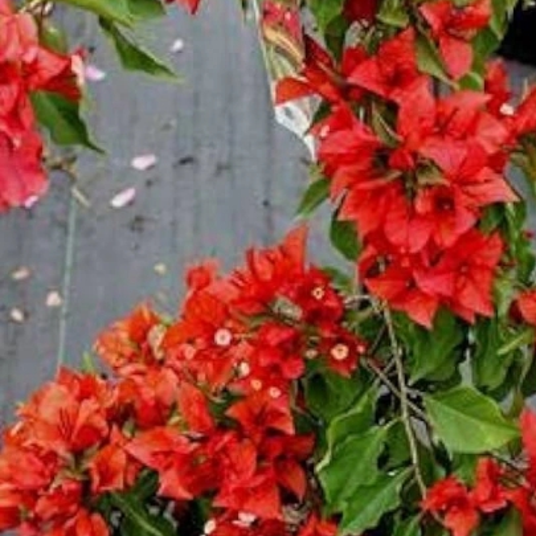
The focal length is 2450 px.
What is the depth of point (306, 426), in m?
2.02
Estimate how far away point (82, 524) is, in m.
2.06
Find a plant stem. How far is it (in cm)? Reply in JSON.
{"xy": [404, 401], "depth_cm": 194.5}
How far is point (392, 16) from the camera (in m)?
1.73
